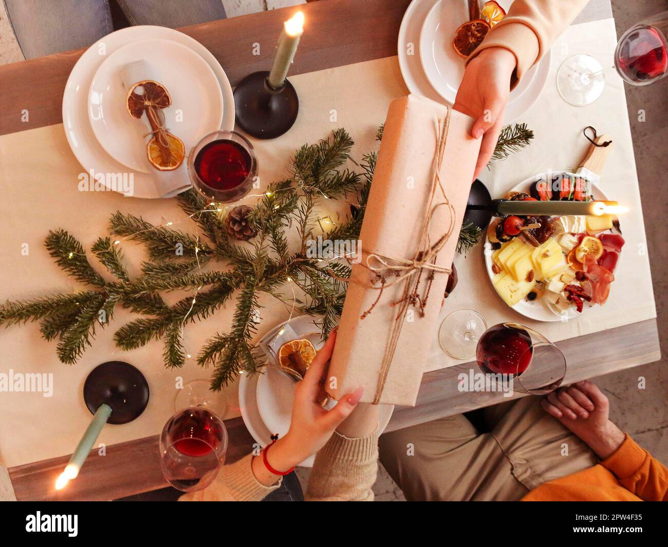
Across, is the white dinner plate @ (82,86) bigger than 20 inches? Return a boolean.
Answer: False
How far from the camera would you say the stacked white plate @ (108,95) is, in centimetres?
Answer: 96.4 centimetres.
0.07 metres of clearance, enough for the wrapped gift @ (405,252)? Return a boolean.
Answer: False
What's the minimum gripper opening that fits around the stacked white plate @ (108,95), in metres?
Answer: 0.258 metres.
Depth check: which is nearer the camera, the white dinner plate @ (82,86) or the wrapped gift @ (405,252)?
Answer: The wrapped gift.
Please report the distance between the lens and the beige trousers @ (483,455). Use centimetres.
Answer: 125.0 centimetres.
